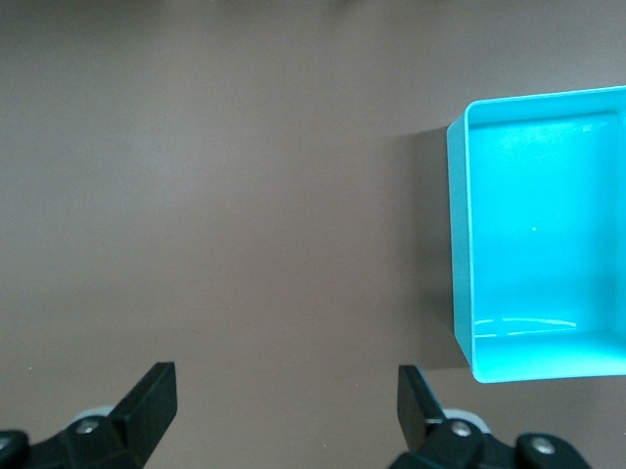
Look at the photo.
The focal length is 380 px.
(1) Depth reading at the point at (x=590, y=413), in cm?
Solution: Roughly 54.4 cm
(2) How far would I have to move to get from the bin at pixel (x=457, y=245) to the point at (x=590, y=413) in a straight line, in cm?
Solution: Roughly 33.2 cm
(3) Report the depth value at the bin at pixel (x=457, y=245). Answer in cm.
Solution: Roughly 48.7 cm
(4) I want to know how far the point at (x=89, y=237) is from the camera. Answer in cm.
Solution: Roughly 54.6 cm
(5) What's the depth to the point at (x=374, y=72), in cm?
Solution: Roughly 49.4 cm
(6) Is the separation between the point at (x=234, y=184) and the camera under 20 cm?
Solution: No
